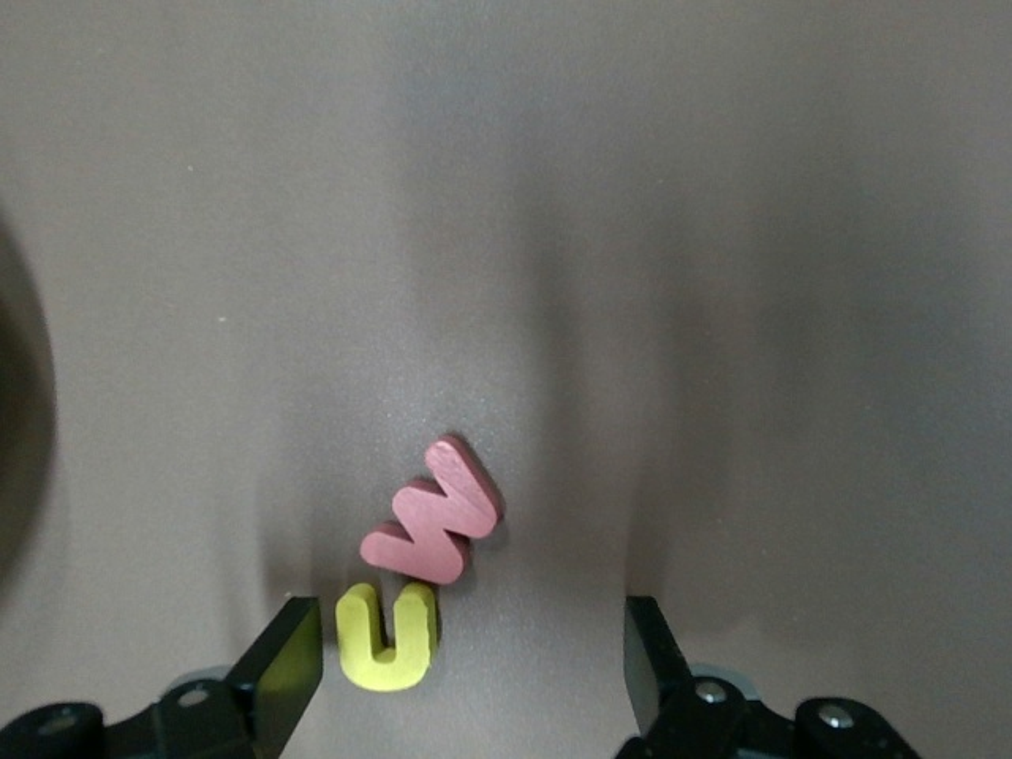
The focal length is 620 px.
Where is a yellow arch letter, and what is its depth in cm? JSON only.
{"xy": [377, 668], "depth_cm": 14.9}
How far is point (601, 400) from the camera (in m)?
0.149
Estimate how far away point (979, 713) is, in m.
0.144
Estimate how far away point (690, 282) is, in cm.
14.7
